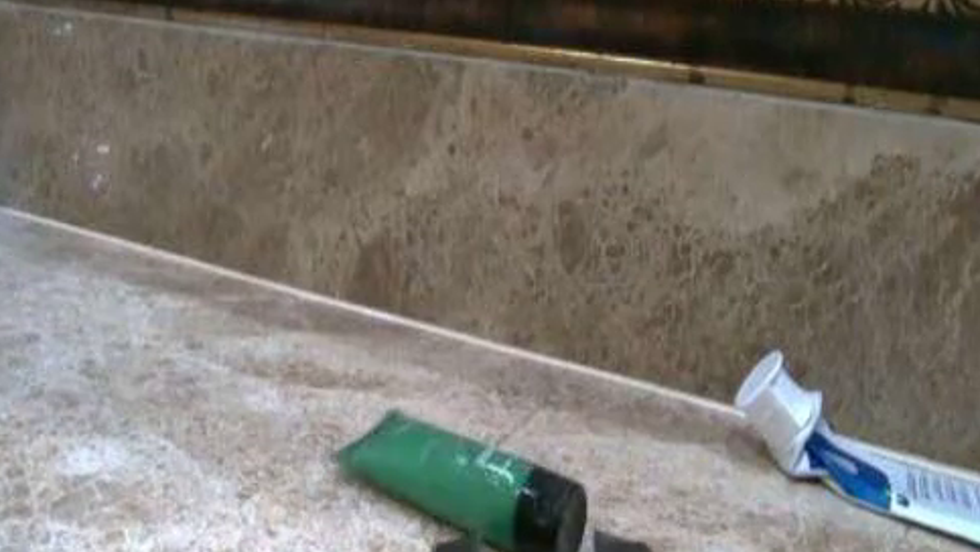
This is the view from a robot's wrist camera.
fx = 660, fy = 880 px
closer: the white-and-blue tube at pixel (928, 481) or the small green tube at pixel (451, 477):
The small green tube
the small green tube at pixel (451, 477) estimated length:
9.3 centimeters
